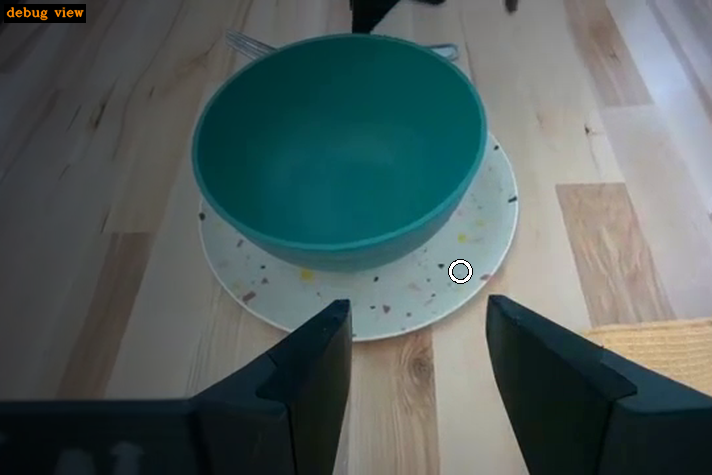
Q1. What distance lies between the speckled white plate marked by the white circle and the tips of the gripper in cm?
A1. 14.2

